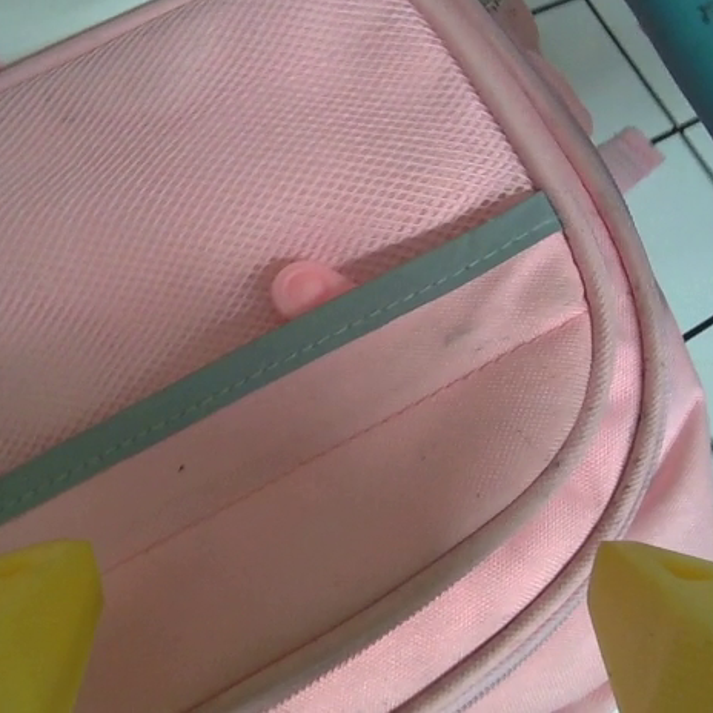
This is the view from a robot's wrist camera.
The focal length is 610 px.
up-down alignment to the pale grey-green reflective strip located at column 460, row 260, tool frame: up by 0.033 m
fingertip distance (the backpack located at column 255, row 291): 0.062 m
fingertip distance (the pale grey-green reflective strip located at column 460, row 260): 0.065 m
